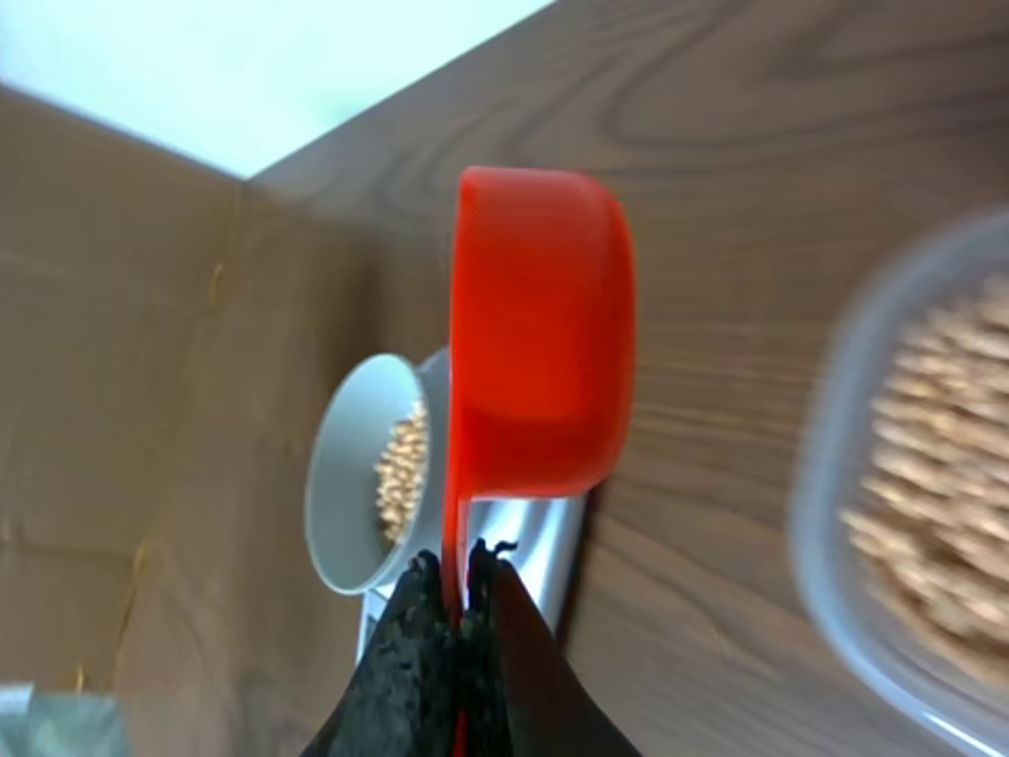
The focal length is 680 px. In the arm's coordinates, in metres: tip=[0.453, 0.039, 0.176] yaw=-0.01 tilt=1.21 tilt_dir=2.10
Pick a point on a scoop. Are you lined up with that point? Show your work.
Scoop: at (541, 287)
Where the gripper would land, going straight down: (841, 675)
Offset right in the image ≈ 0.024 m (as if seen from straight overhead; perspective puts the point's pixel left of the landing spot)
Offset up in the image ≈ 0.045 m
Image right, in the arm's axes = (cos(yaw), sin(yaw)) = (cos(-0.01), sin(-0.01)) = (1.000, -0.010)
Image up, in the arm's axes = (-sin(yaw), cos(yaw)) = (0.010, 1.000)
Move = offset right × image right + offset up × image up = 0.024 × (1.000, -0.010) + 0.045 × (0.010, 1.000) = (0.024, 0.045) m
New position = tip + move = (0.453, 0.039) + (0.024, 0.045) = (0.477, 0.084) m
Length of the move = √(0.024² + 0.045²) = 0.051 m
Lined up (within 0.02 m)? 0.051 ≥ 0.02, so no
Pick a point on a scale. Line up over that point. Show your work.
Scale: at (537, 524)
Where the gripper would land, going straight down: (841, 675)
Offset right in the image ≈ -0.140 m
Offset up in the image ≈ 0.077 m
Image right, in the arm's axes = (cos(yaw), sin(yaw)) = (cos(-0.01), sin(-0.01)) = (1.000, -0.010)
Image up, in the arm's axes = (-sin(yaw), cos(yaw)) = (0.010, 1.000)
Move = offset right × image right + offset up × image up = -0.140 × (1.000, -0.010) + 0.077 × (0.010, 1.000) = (-0.139, 0.078) m
New position = tip + move = (0.453, 0.039) + (-0.139, 0.078) = (0.314, 0.117) m
Length of the move = √((-0.139)² + 0.078²) = 0.159 m
Lined up already (within 0.02 m)? 0.159 ≥ 0.02, so no
